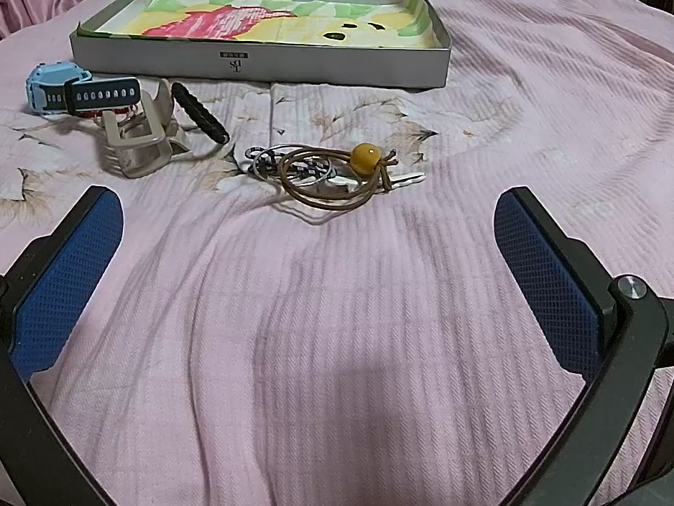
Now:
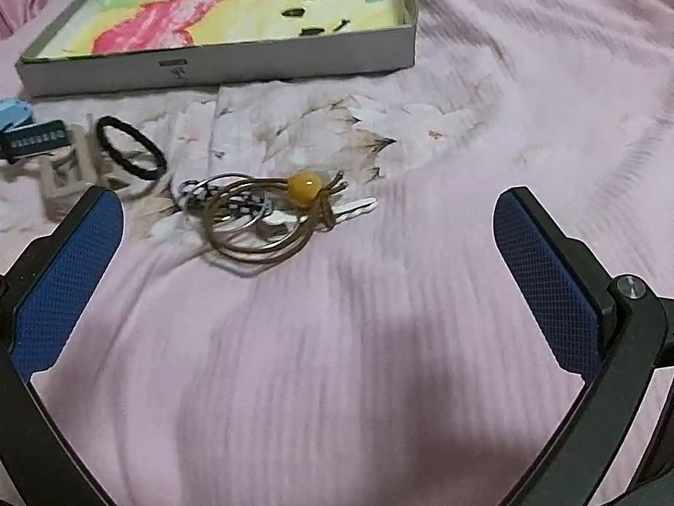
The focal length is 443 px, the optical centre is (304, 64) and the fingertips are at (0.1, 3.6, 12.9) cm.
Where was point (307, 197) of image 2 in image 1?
[369, 164]
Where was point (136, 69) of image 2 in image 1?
[195, 57]
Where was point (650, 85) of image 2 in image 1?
[644, 116]
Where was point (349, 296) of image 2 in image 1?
[416, 233]
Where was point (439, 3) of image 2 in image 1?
[465, 40]
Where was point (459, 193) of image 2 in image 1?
[494, 172]
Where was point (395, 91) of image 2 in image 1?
[430, 102]
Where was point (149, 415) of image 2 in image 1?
[228, 334]
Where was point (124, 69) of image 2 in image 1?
[183, 55]
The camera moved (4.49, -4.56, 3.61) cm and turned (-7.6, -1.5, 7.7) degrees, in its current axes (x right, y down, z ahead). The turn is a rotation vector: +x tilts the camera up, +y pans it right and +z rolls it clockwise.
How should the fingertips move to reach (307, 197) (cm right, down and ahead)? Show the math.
In image 1: (369, 164)
Lens distortion: small
Corrected for the turn = (369, 164) rotated by (7.6, 1.5, -7.7) degrees = (388, 94)
Shift in y = 94 - 197 = -103 px
Pixels from centre = 94 - 64 = 30 px
Depth = (focal length * move down - pixels from centre * move ahead) / shift = (443 * (-4.56) - 30 * 3.61) / (-103) = (-2020.08 - 108.3) / (-103) = -2128.38 / (-103) = 20.7 cm
Right of the camera ≈ 0.2 cm
Down from the camera ≈ 6.4 cm
From the fingertips = (right, down, depth) - fingertips = (0.2, 6.4, 20.7) - (0.1, 3.6, 12.9) = (0.1, 2.8, 7.8) cm
If I closed now, would that point be between the fingertips? no
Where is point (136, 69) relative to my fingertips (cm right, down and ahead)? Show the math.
In image 1: (195, 57)
Lens distortion: too large to triangulate
Estimated depth ≈ 31.9 cm
Right of the camera ≈ -12.7 cm
Down from the camera ≈ 0.4 cm
From the fingertips = (right, down, depth) - fingertips = (-12.7, 0.4, 31.9) - (0.1, 3.6, 12.9) = (-12.8, -3.2, 19.0) cm
If I closed now, would that point be between the fingertips? no
